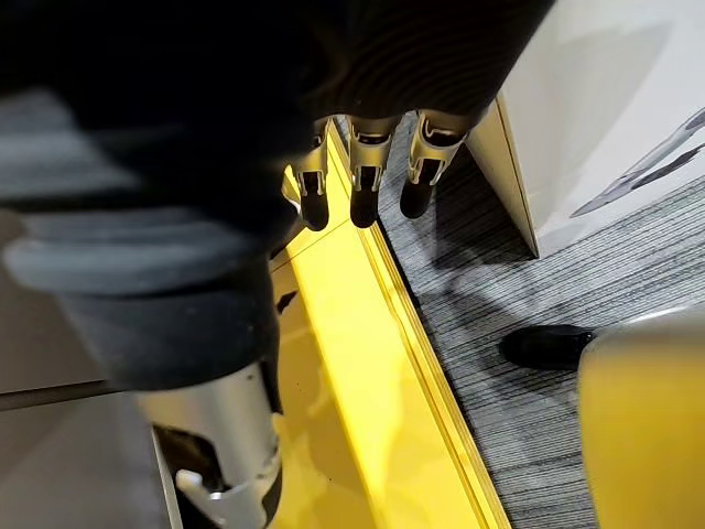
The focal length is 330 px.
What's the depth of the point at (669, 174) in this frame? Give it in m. 0.378 meters.
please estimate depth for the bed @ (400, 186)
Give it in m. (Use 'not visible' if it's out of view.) not visible
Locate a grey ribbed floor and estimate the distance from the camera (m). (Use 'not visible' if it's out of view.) (486, 254), 0.575 meters
